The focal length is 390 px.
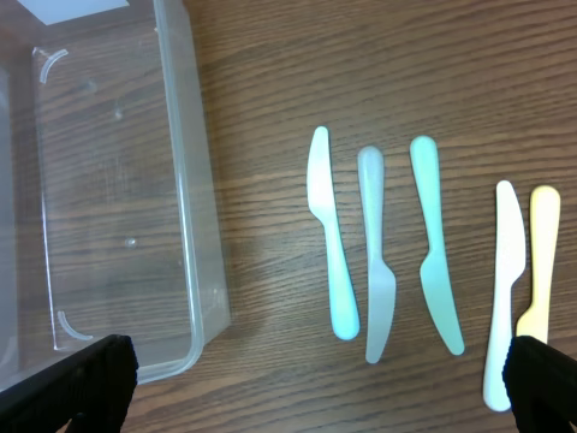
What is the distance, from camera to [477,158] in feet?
1.021

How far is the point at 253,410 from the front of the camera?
318 mm

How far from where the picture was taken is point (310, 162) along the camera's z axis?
33.3 centimetres

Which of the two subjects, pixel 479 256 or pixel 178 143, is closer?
pixel 178 143

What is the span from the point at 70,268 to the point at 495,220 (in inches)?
14.50

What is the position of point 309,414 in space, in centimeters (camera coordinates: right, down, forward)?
(1.7, 15.8, 31.0)

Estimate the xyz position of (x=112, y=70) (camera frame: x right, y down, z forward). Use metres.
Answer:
(-0.166, -0.138, 0.377)

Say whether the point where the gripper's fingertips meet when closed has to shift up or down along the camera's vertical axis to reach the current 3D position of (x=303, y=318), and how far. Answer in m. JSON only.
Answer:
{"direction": "down", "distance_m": 0.049}

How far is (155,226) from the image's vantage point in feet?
1.152

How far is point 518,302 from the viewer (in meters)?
0.292

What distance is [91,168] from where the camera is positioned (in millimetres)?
368

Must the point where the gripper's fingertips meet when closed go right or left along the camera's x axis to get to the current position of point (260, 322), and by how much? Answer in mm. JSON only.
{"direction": "left", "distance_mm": 29}

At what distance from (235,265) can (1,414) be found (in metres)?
0.273

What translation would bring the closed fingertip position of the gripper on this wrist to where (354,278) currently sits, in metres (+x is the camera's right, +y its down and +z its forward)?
(0.048, 0.016, 0.222)

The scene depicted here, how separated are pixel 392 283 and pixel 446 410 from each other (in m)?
0.105

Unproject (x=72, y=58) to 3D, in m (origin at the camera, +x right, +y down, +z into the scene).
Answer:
(-0.207, -0.152, 0.386)

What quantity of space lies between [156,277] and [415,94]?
0.273 meters

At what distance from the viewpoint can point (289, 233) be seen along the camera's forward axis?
330 mm

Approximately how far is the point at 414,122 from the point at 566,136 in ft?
0.405

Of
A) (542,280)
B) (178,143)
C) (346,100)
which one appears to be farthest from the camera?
(346,100)

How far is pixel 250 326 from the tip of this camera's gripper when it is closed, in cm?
24.1

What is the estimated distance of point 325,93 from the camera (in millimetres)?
340

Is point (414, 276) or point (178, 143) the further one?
point (414, 276)

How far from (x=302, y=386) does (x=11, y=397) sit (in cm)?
27.5

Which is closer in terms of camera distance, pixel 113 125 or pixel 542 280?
pixel 542 280

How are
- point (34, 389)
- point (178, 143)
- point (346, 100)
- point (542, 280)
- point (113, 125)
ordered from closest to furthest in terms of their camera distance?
point (34, 389), point (178, 143), point (542, 280), point (346, 100), point (113, 125)

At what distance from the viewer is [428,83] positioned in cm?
32.6
